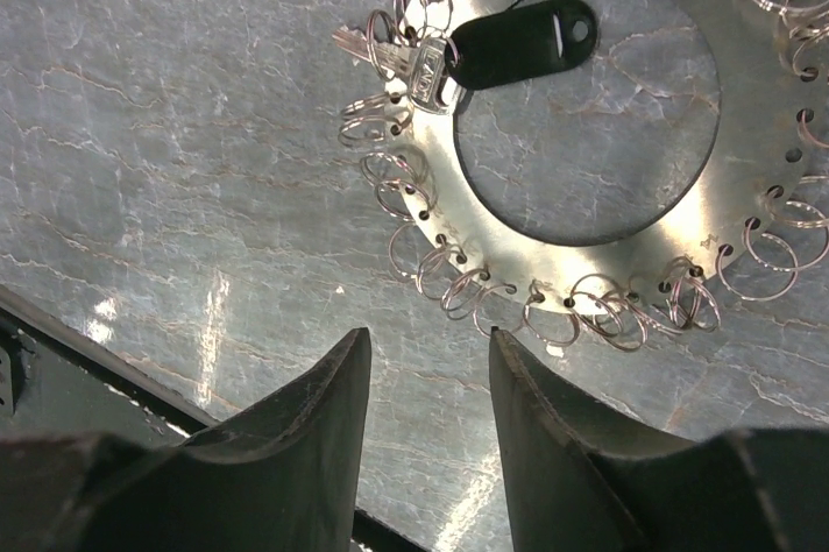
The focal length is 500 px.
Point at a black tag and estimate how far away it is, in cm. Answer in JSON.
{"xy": [525, 43], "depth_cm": 16.0}
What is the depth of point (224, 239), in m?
0.241
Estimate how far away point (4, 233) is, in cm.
29.6
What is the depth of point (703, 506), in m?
0.036
